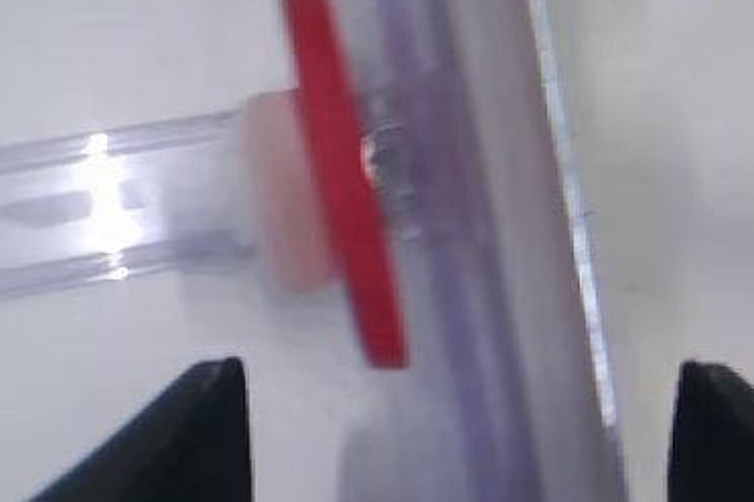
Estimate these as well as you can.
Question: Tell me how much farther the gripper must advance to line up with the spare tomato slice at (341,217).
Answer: Approx. 42 mm.

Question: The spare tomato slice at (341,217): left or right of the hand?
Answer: Left.

